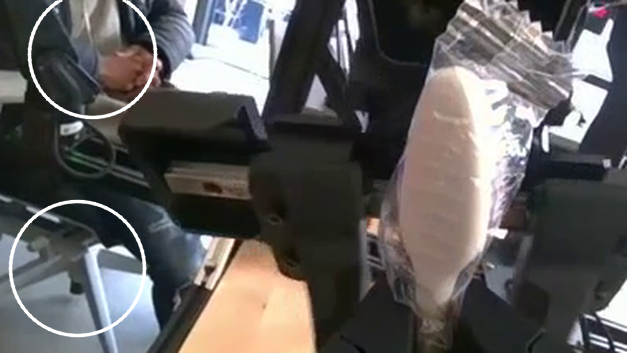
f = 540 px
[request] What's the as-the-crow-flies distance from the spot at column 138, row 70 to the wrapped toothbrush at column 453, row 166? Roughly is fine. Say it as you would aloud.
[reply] One thousand two hundred sixty-four millimetres
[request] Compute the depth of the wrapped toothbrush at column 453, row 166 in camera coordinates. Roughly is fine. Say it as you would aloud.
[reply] Eighty-six millimetres
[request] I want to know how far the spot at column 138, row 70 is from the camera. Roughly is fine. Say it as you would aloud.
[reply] One thousand two hundred fifty-nine millimetres
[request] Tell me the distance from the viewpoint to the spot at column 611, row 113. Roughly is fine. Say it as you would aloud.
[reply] Four hundred seventy-seven millimetres
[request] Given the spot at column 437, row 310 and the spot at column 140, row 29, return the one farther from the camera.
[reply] The spot at column 140, row 29
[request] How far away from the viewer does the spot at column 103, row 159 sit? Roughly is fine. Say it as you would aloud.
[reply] Six hundred forty-three millimetres
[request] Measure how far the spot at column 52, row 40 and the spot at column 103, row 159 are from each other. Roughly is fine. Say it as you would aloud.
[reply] One hundred forty millimetres
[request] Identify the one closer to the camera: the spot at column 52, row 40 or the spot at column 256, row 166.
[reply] The spot at column 256, row 166
